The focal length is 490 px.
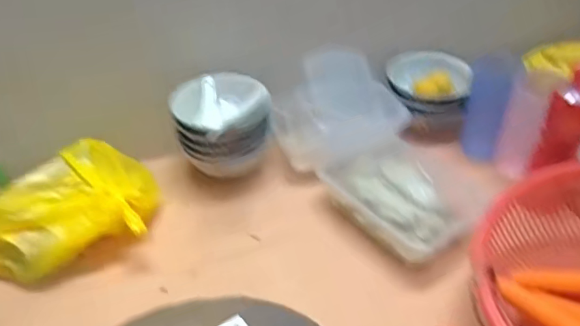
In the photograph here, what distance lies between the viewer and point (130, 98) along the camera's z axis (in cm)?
86.3

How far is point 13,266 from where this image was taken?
65.9cm

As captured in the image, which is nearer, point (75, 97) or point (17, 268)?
point (17, 268)

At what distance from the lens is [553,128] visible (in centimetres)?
65.0

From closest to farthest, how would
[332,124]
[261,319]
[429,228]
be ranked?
1. [261,319]
2. [429,228]
3. [332,124]

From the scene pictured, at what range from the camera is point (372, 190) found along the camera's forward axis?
71.2 centimetres

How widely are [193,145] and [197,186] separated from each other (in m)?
0.121

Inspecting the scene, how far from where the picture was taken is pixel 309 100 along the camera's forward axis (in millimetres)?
823

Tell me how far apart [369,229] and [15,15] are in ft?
2.137

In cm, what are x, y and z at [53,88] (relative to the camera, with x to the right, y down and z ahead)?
(-39.3, -12.3, 82.2)

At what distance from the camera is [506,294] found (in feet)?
1.848

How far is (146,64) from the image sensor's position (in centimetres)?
86.6

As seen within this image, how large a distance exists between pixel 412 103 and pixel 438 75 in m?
0.077

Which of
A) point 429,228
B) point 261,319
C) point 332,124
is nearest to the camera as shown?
point 261,319

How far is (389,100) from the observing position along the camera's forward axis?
32.74 inches

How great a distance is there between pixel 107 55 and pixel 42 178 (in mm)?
243

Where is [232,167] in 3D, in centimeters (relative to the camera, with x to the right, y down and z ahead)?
(-9.9, 0.7, 85.9)

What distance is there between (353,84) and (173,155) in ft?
1.119

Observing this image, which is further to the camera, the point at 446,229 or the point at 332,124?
the point at 332,124

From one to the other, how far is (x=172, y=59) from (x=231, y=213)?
0.295 metres

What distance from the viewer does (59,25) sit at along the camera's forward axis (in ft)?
2.702

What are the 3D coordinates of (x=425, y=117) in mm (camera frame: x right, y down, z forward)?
(231, -77, 841)

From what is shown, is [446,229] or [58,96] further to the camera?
[58,96]
